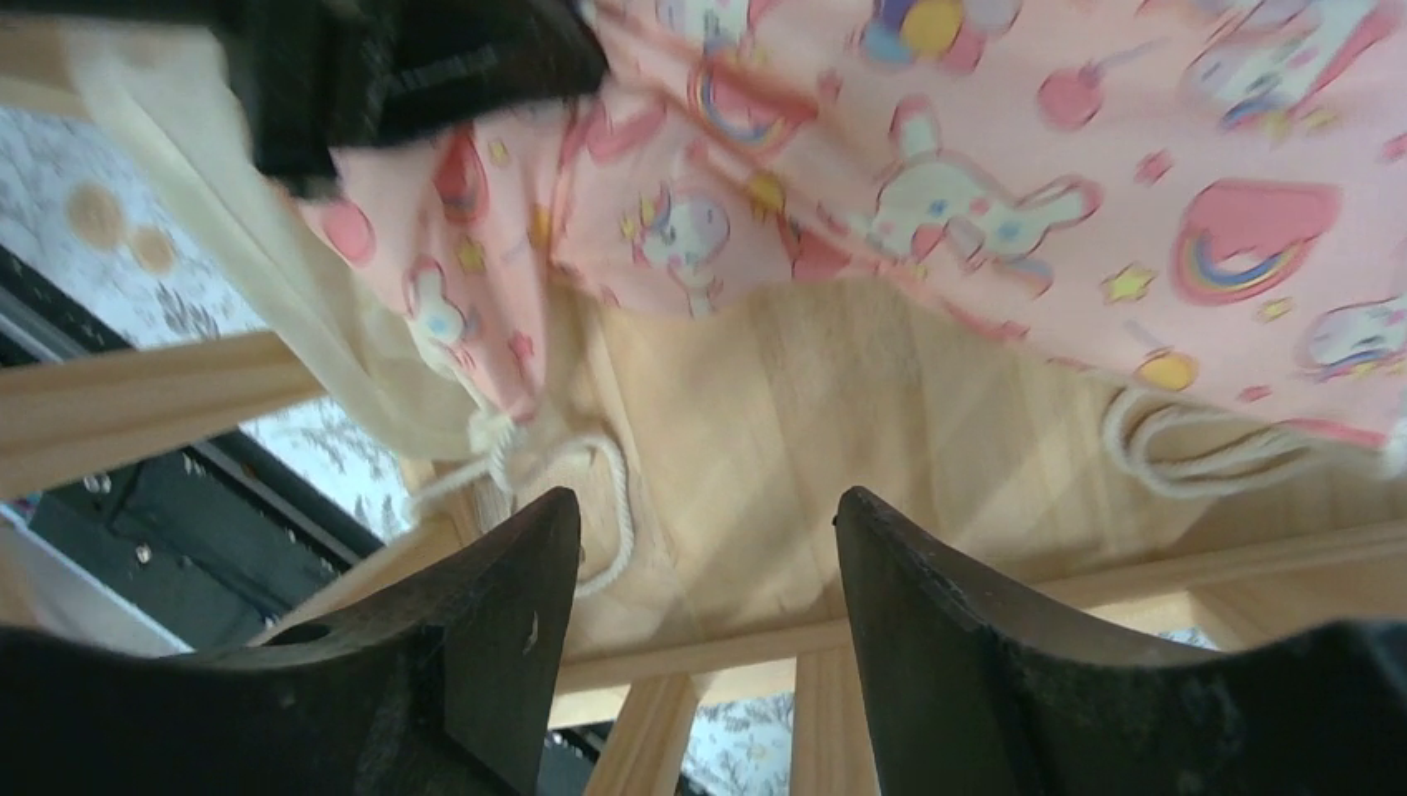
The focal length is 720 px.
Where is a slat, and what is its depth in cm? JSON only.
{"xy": [666, 713], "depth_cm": 28.5}
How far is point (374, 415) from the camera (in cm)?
25.3
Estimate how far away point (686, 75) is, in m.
0.190
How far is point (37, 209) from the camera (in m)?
0.433
